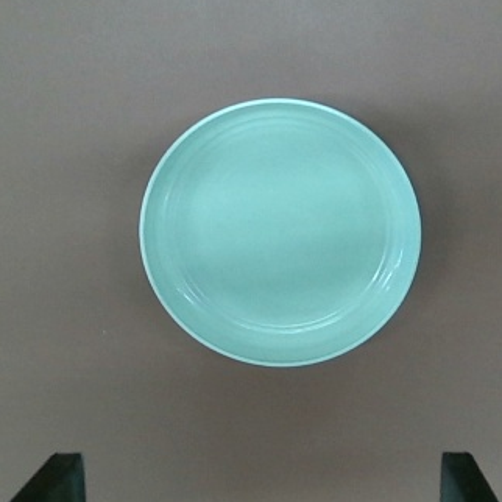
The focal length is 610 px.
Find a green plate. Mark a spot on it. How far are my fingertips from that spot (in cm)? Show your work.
Where the fingertips would meet: pixel (264, 466), depth: about 16.4 cm
Green plate: pixel (278, 229), depth: about 44.1 cm
Ahead = object depth - fingertip depth = 44.1 - 16.4 = 27.7 cm
Right of the fingertips: about -0.7 cm
Down from the fingertips: about -6.8 cm
Total distance = sqrt(ahead^2 + right^2 + down^2) = sqrt(27.7^2 + (-0.7)^2 + (-6.8)^2) = 28.5 cm
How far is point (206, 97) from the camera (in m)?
0.417
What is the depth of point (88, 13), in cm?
40.0
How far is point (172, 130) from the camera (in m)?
0.424
